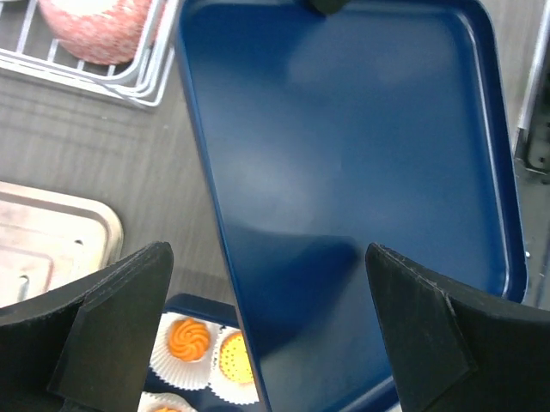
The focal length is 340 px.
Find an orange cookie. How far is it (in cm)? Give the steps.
Position in the image: (190, 335)
Endpoints: (170, 332), (208, 348)
Size in pixels = √((208 − 170)² + (348 − 332)²) = 41 px
True size ≈ 4.0 cm
Depth = focal length × true size ÷ size in pixels = 340 × 4.0 ÷ 41 = 33.2 cm
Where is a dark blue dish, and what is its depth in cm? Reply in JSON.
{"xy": [204, 309], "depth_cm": 30.1}
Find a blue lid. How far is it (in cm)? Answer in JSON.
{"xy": [350, 128], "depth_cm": 15.7}
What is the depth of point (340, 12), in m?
0.15
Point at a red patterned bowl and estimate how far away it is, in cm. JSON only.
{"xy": [98, 30], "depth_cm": 29.4}
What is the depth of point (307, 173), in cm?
14.7
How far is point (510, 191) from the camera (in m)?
0.20
